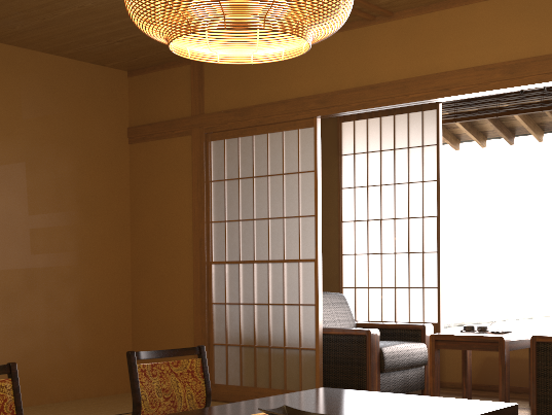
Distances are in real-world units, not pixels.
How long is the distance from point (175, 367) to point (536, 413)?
2.28 meters

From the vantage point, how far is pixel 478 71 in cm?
534

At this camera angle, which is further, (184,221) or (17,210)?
(184,221)

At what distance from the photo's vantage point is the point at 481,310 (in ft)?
43.6

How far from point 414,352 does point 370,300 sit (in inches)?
231

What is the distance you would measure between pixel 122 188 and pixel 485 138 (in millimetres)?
3785

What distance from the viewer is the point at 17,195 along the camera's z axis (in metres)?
6.35

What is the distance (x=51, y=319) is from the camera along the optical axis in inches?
256

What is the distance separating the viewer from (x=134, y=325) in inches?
278

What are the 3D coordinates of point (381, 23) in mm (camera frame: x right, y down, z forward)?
(655, -1131, 5792)

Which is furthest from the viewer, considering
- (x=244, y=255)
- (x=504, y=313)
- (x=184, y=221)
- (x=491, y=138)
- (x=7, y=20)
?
(x=504, y=313)

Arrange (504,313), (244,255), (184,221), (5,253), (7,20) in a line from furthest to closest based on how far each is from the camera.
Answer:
(504,313), (244,255), (184,221), (5,253), (7,20)

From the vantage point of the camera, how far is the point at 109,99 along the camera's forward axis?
707cm

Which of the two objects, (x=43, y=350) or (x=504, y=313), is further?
(x=504, y=313)

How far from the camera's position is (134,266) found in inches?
279

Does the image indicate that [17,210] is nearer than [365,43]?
No

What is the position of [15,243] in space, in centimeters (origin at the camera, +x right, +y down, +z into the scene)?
(-180, 25, 631)

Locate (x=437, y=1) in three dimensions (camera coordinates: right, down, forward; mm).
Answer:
(950, -1202, 5525)

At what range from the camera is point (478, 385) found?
7.03 m

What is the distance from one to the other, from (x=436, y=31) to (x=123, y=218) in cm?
287

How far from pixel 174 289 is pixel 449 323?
3998 mm

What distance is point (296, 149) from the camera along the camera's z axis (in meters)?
10.1

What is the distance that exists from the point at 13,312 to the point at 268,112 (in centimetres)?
223
